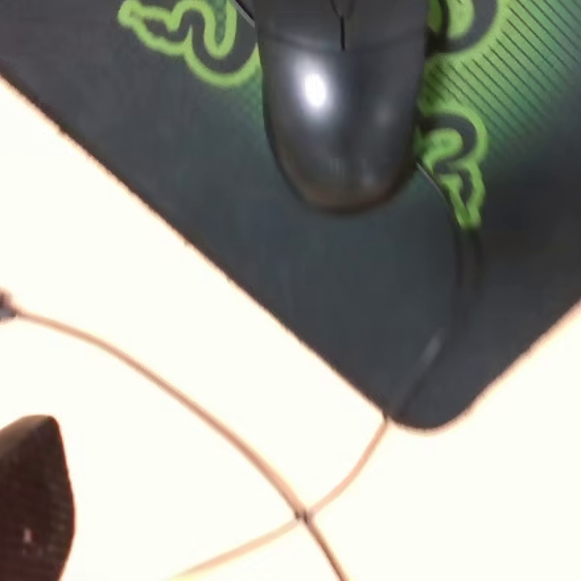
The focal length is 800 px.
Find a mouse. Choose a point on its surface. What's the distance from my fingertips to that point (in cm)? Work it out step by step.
Where the fingertips would meet: at (389, 464), depth ≈ 12.4 cm
Mouse: at (341, 12), depth ≈ 25.8 cm
Ahead = object depth - fingertip depth = 25.8 - 12.4 = 13.4 cm
Right of the fingertips ≈ -1.2 cm
Down from the fingertips ≈ -11.2 cm
Distance = sqrt(ahead^2 + right^2 + down^2) = sqrt(13.4^2 + (-1.2)^2 + (-11.2)^2) = 17.5 cm
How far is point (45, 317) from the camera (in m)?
0.315
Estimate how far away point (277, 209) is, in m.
0.308
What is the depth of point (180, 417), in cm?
32.6
